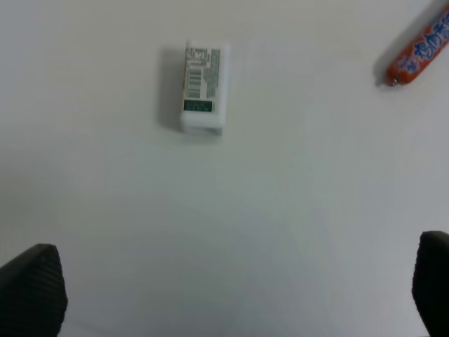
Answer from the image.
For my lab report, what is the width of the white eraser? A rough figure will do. About 0.04 m, judging by the image.
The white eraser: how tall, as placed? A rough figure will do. It stands 0.04 m high.
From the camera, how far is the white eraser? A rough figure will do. Around 0.37 m.
